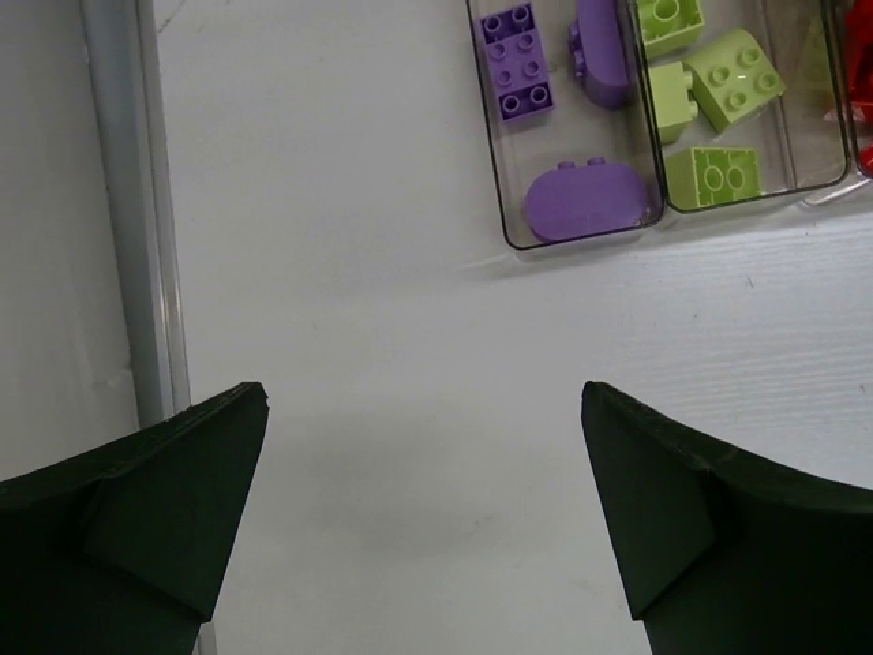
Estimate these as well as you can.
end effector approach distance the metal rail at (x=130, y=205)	0.292 m
